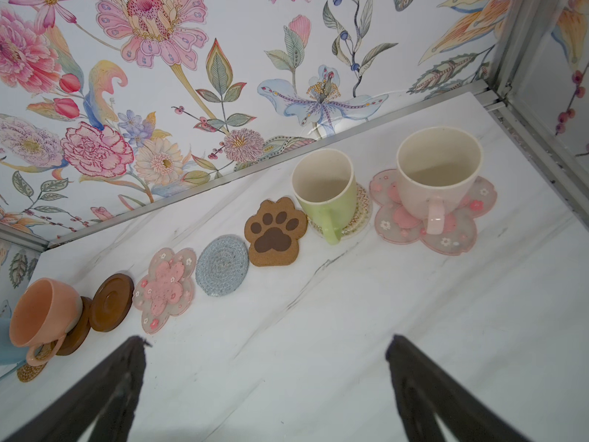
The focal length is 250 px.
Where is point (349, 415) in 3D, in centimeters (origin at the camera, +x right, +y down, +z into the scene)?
(6.1, 21.0, 30.7)

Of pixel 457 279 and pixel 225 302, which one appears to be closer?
pixel 457 279

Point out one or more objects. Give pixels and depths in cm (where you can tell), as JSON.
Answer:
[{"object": "pink-handled cup", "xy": [436, 172]}, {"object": "green cup", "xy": [324, 187]}, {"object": "flower coaster", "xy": [473, 214], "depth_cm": 35.8}, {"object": "clear coaster", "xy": [359, 222]}]

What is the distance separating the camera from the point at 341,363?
0.331m

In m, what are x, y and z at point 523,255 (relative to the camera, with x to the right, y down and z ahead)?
(0.263, 0.036, 0.327)

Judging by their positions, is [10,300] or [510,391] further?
[10,300]

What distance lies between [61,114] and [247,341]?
0.499m

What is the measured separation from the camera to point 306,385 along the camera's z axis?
331 mm

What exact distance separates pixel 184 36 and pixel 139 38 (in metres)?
0.066

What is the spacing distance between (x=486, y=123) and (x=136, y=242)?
69.6 centimetres

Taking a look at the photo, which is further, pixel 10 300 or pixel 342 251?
pixel 10 300

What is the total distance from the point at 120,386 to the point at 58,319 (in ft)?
1.788

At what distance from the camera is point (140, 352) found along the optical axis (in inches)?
3.51

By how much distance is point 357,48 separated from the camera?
0.401 m

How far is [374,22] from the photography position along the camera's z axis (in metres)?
0.374

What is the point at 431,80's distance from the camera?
467 millimetres

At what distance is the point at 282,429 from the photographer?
1.044ft

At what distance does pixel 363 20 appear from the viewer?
1.214 ft
